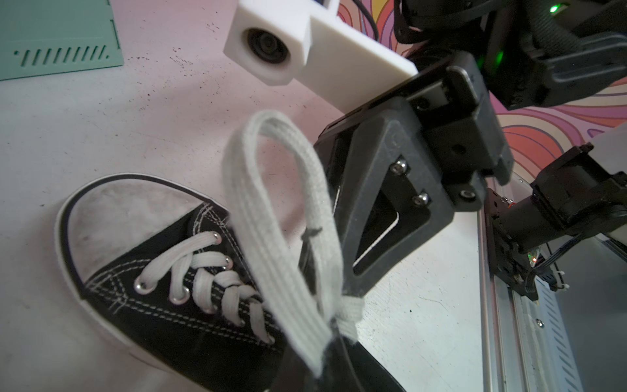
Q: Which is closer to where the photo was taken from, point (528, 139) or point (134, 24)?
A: point (134, 24)
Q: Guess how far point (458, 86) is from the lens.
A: 0.096 m
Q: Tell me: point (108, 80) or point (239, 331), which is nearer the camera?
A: point (239, 331)
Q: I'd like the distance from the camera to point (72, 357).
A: 0.110 m
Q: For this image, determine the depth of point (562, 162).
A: 0.289 m
